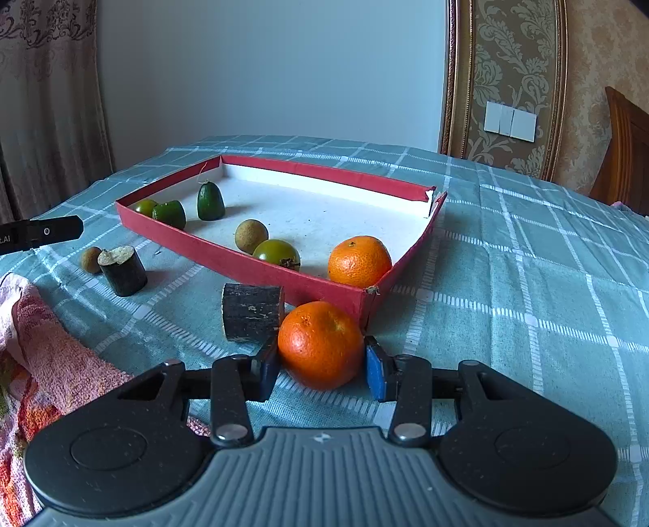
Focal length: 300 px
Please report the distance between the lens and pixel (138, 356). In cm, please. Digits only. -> 16.2
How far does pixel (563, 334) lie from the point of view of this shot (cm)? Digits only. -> 17.1
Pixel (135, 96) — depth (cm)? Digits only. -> 83.5
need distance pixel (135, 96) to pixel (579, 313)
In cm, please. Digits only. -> 130.8
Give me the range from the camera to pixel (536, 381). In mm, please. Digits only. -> 143
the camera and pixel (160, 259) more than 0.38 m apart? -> no
